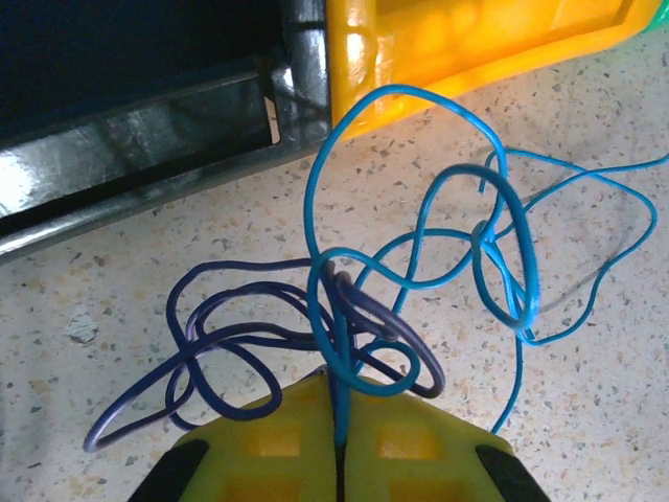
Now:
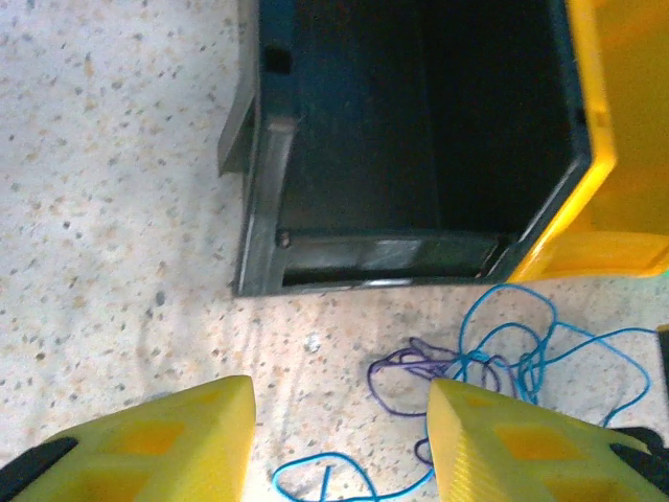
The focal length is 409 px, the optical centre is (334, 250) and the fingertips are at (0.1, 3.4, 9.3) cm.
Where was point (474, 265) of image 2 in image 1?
[248, 126]
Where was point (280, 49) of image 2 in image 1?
out of view
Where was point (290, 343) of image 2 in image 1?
[45, 341]
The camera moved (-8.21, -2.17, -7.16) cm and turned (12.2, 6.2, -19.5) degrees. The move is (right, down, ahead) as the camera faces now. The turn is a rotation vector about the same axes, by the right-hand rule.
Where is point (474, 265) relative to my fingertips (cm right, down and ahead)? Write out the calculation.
Match in image 1: (248, 126)
Lens distortion: small
With the camera's turn undone = (248, 126) rotated by (-12.2, -6.2, 19.5) degrees = (238, 185)
Parallax in x = 238 - 474 = -236 px
Pixels from centre = 238 - 334 = -96 px
Depth = (focal length * move right - pixels from centre * move ahead) / parallax = (409 * (-8.21) - (-96) * (-7.16)) / (-236) = (-3357.89 - 687.36) / (-236) = -4045.25 / (-236) = 17.1 cm
Right of the camera = (x - centre x) * depth / focal length = (474 - 334) * 17.1 / 409 = 5.9 cm
Down from the camera = (y - centre y) * depth / focal length = (265 - 250) * 17.1 / 409 = 0.6 cm
Offset = (right, down, depth) - fingertips = (5.9, 0.6, 17.1) - (0.1, 3.4, 9.3) = (5.8, -2.8, 7.8) cm
Between the fingers? no
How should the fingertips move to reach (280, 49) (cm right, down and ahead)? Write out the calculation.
Match in image 1: out of view, so can't triangulate
Estimated depth ~ 10.0 cm
Right of the camera = (x - centre x) * depth / focal length = (280 - 334) * 10.0 / 409 = -1.3 cm
Down from the camera = (y - centre y) * depth / focal length = (49 - 250) * 10.0 / 409 = -4.9 cm
Offset = (right, down, depth) - fingertips = (-1.3, -4.9, 10.0) - (0.1, 3.4, 9.3) = (-1.4, -8.3, 0.7) cm
Between the fingers? no
